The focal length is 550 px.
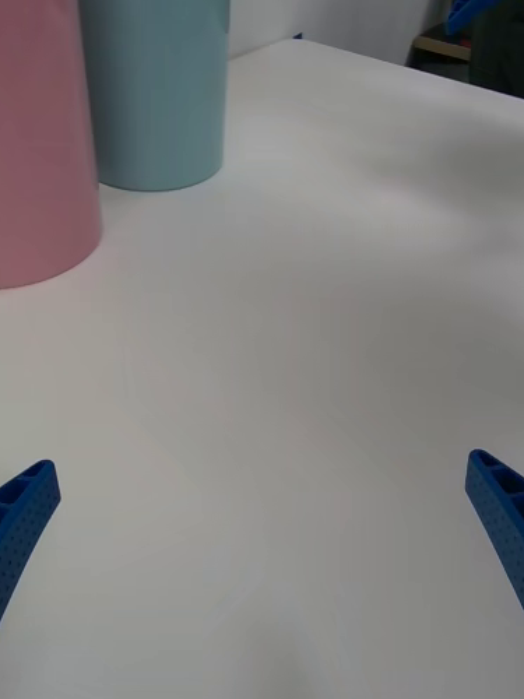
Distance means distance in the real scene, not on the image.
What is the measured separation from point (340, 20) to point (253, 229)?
76.0 centimetres

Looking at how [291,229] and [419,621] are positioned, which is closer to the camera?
[419,621]

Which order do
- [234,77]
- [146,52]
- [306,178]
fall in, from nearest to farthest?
[146,52], [306,178], [234,77]

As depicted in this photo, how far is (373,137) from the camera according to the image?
64.7 centimetres

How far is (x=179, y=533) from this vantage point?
277 mm

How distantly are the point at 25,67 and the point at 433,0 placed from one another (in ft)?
4.586

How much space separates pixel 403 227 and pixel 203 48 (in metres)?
0.235

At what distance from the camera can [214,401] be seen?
1.114 feet

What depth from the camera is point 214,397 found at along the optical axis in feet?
1.120

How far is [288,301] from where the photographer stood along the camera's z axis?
41.4cm

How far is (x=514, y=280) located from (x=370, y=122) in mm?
332

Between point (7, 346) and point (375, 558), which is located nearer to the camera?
point (375, 558)

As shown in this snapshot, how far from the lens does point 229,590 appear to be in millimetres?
259

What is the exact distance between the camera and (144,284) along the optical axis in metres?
0.423

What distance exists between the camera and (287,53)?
853mm

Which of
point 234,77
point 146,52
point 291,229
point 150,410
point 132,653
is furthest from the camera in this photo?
point 234,77

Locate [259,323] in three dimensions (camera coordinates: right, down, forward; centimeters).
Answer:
(-0.2, -1.9, 39.4)

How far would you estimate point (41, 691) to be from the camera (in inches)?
8.89

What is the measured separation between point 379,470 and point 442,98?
2.139ft

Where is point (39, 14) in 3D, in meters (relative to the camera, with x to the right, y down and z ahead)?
(-0.130, -0.196, 0.309)

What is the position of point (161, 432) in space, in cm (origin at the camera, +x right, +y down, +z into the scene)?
(-5.8, 4.8, 32.1)

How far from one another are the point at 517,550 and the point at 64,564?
0.217 meters

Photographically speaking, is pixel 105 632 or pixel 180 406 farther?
pixel 180 406
